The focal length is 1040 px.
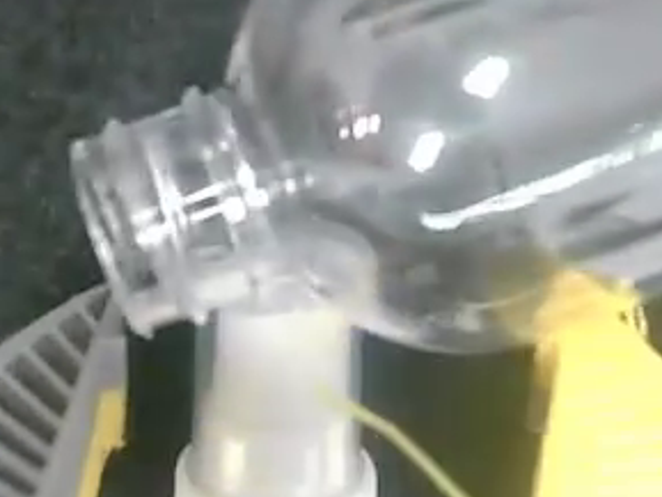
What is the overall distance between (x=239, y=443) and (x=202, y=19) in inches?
1.82

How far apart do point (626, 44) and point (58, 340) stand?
65 mm

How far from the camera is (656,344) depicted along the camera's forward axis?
0.142 meters

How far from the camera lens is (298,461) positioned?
0.366 ft

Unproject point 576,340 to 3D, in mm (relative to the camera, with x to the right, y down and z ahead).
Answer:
(26, 10, 116)

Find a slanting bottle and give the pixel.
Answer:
(566, 136)

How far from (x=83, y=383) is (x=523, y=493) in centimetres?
6.9

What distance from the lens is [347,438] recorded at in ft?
0.378

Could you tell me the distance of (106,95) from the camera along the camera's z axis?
11.4cm

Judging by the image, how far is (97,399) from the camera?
105 mm

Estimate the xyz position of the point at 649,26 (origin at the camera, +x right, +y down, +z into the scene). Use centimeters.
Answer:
(3.1, -2.2, 10.3)

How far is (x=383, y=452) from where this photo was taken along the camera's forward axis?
14.1cm

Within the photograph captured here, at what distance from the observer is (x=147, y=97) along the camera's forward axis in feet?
0.378

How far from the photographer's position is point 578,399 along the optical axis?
0.106m
